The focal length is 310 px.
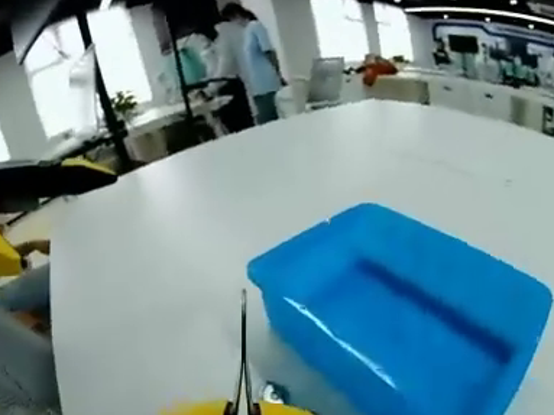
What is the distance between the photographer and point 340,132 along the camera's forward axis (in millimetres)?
684

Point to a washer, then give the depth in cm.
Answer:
(274, 392), 15.8 cm

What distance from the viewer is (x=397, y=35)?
532.1 centimetres

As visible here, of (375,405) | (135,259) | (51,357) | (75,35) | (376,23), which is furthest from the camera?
(376,23)

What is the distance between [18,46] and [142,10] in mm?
3498

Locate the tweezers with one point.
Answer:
(242, 353)

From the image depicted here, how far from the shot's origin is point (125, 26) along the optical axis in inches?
125.02

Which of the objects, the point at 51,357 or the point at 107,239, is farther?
the point at 107,239

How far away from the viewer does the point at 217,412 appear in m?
0.079

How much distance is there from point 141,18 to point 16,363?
442.2cm

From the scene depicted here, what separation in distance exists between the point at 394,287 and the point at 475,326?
0.073 metres

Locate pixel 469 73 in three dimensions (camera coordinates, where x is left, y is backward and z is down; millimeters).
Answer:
(-3118, -3862, -2255)

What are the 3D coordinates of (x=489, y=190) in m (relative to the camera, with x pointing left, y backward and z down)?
(-0.302, -0.357, -0.036)

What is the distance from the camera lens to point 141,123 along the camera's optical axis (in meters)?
1.862

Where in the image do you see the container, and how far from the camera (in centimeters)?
[402,317], 19.5 centimeters

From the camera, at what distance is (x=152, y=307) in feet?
0.795

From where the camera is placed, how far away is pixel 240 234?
0.332 metres

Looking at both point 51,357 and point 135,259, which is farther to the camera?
point 135,259

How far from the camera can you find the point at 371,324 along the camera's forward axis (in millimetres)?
194

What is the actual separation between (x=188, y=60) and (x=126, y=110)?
4.209ft
